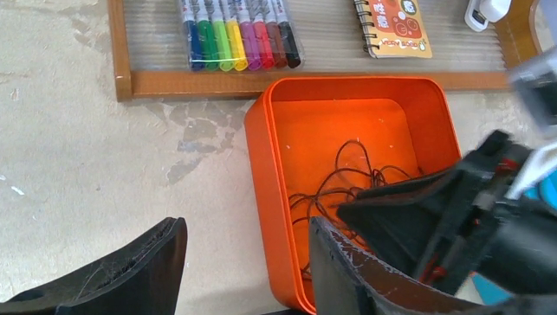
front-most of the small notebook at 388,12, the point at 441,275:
point at 441,275
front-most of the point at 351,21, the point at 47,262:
point at 47,262
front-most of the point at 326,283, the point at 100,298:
point at 100,298
